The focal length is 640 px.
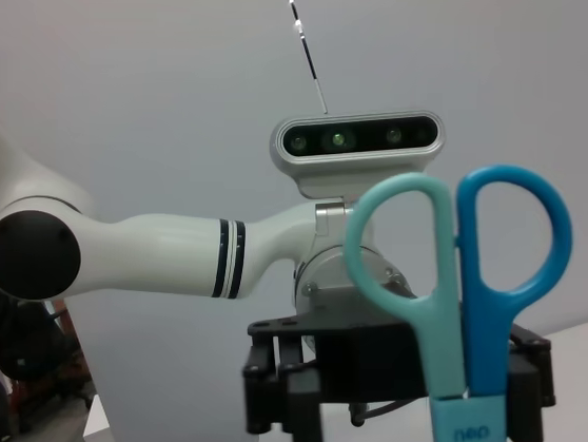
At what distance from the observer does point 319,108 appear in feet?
2.584

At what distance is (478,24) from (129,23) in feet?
1.382

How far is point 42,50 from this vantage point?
2.551 feet

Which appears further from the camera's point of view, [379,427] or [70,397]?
[70,397]

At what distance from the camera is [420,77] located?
0.778 m

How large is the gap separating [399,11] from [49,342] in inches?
153.21

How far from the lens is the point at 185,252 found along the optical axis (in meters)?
0.466

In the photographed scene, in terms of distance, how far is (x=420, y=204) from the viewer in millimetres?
801

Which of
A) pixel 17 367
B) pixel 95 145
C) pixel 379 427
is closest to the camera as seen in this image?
pixel 379 427

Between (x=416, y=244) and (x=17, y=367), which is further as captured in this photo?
(x=17, y=367)

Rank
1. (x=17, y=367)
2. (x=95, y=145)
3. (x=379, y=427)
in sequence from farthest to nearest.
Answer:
(x=17, y=367)
(x=95, y=145)
(x=379, y=427)

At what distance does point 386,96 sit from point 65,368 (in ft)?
13.274

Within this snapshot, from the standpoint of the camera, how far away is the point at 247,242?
0.476m

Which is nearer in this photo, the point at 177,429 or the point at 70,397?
the point at 177,429

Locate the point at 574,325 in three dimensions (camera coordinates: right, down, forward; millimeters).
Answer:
(355, 132, 814)

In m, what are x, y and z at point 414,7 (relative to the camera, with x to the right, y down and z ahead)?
(0.145, -0.256, 0.766)

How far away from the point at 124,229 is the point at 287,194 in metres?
0.360

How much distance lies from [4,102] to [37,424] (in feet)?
11.968

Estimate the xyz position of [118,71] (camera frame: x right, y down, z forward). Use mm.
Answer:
(-214, -183, 782)

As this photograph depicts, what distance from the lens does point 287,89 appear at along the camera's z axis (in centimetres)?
78.3

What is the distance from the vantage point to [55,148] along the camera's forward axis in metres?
0.794

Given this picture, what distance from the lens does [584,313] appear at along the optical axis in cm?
81.6

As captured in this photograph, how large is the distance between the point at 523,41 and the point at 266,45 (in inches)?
12.20
